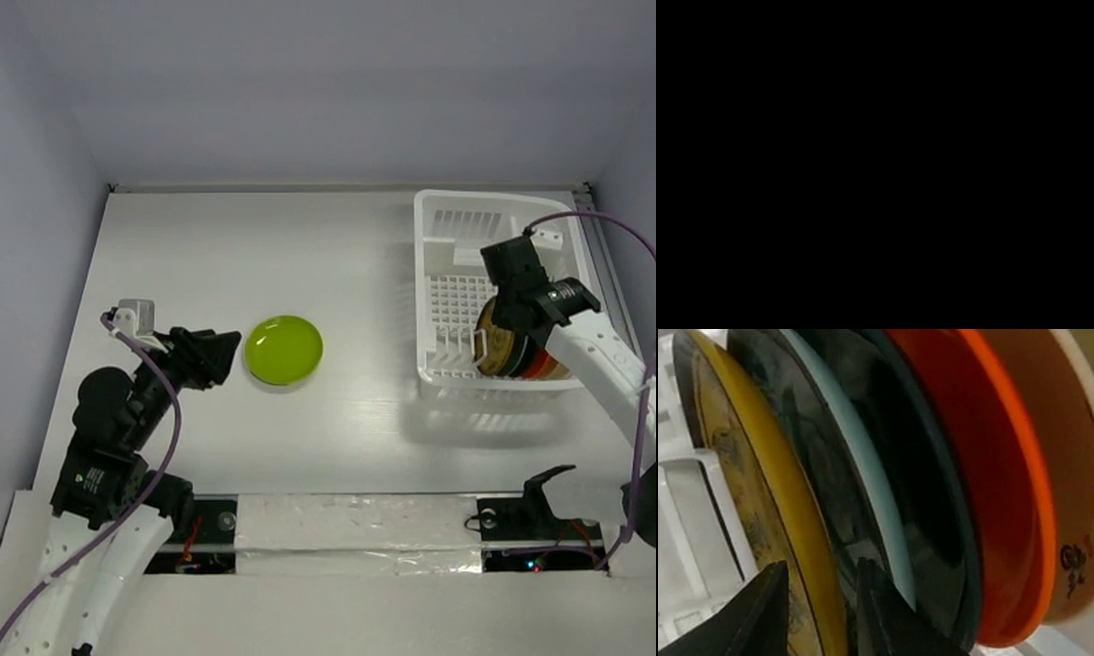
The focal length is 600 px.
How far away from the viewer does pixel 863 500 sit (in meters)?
0.16

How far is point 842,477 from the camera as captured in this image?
170 millimetres

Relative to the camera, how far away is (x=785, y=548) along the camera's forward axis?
17.9 centimetres

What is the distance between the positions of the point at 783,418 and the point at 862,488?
4.2cm

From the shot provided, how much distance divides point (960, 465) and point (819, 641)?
65mm

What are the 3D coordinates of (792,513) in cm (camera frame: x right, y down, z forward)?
(-2.3, 0.6, 16.6)

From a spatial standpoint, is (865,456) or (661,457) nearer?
(865,456)

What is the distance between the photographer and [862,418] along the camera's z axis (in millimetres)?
176

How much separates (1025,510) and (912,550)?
0.03 metres

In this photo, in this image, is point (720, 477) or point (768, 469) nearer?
point (768, 469)

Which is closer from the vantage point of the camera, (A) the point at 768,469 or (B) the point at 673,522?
(A) the point at 768,469

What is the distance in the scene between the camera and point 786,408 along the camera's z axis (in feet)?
0.61

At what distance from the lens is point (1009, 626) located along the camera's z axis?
193mm

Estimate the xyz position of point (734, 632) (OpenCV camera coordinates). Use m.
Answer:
(-0.023, 0.022, 0.095)

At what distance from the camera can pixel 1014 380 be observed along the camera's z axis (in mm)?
178

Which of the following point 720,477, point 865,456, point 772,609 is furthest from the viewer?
point 720,477

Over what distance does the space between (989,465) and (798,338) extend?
6.8 cm

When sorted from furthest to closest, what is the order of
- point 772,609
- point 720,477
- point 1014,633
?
1. point 720,477
2. point 1014,633
3. point 772,609

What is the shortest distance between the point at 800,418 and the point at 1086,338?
9.1cm

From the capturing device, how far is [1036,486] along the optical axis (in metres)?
0.17

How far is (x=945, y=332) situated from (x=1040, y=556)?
0.07 m

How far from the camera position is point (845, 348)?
0.18 m

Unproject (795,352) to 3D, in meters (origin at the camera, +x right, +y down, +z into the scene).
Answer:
(-0.024, -0.041, 0.175)
